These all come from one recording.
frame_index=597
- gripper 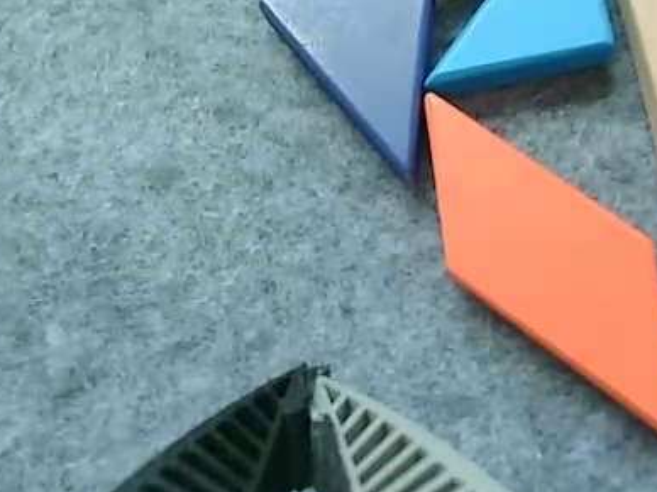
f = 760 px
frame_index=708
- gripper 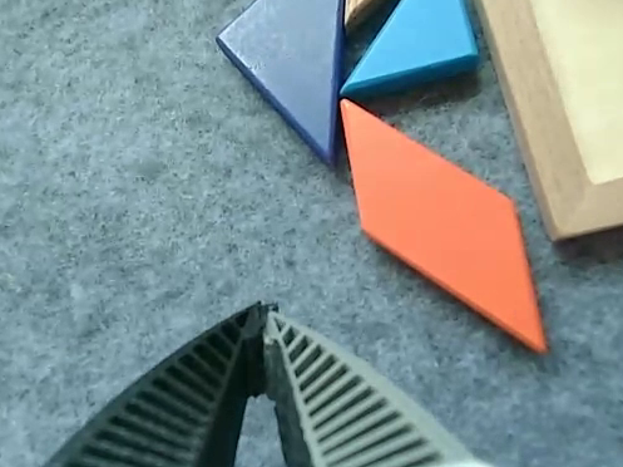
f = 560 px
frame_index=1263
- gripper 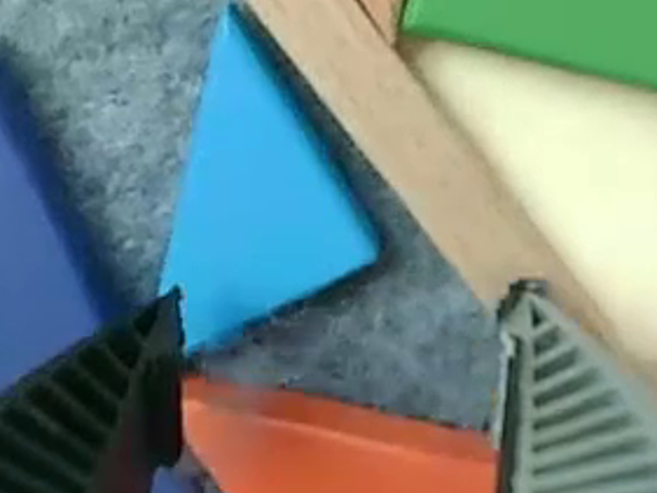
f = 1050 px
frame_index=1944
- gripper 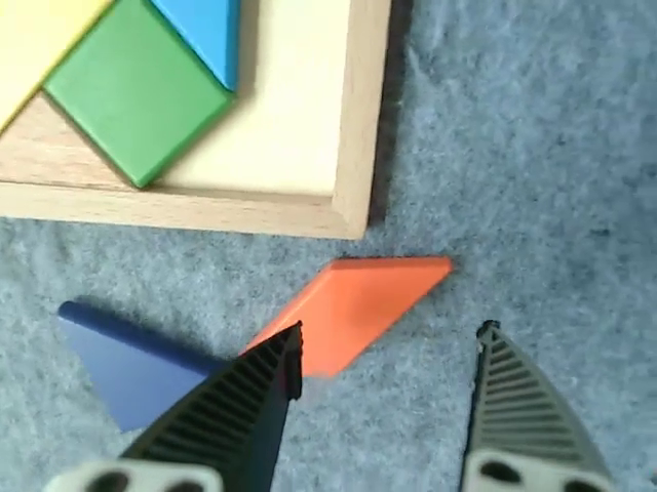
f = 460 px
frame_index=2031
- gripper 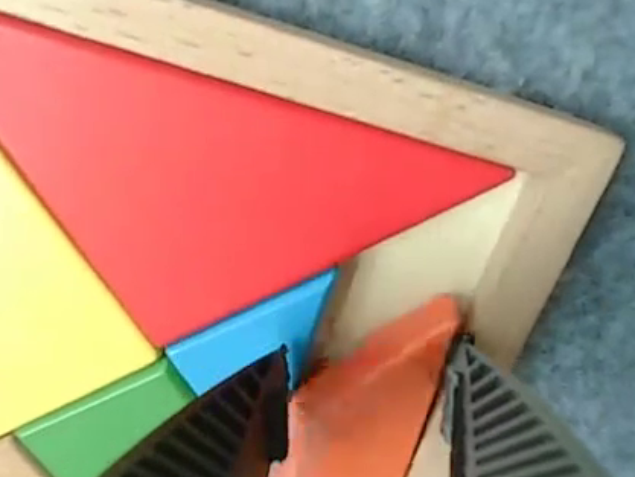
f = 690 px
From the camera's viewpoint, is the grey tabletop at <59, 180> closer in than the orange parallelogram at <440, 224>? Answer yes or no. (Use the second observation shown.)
No.
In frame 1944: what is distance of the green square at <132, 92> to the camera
The green square at <132, 92> sits about 11.5 centimeters away.
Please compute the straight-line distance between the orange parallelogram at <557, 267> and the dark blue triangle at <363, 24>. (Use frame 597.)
Roughly 5.9 centimeters in a straight line.
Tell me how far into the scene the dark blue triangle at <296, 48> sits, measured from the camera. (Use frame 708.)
Estimated at 14.5 centimeters.
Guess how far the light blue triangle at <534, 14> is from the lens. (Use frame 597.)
Estimated at 13.9 centimeters.
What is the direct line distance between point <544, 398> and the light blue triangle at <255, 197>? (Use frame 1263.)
Around 4.0 centimeters.
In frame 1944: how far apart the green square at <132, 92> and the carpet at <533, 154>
My estimate is 10.4 centimeters.
